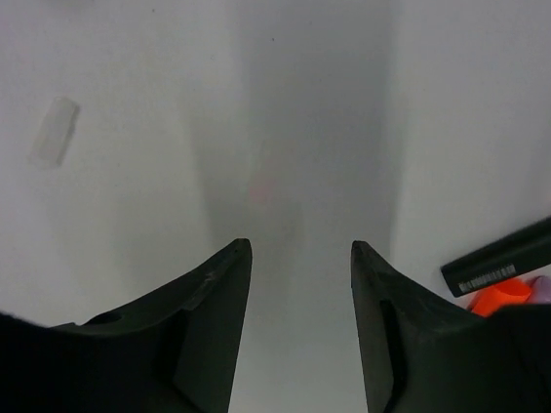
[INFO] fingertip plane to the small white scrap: 43 mm
